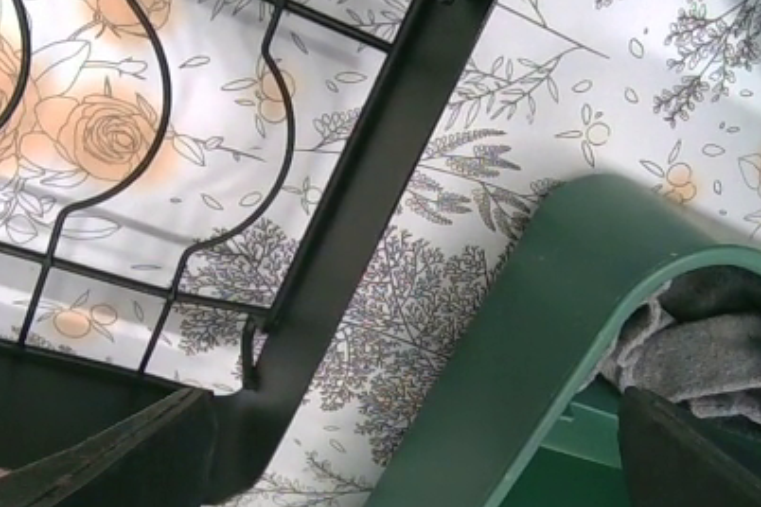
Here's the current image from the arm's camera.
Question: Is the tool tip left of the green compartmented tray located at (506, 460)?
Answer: Yes.

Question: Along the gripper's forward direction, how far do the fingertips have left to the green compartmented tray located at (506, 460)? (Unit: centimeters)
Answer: 2.0 centimeters.

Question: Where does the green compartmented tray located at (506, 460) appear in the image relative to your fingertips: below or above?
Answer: Below.

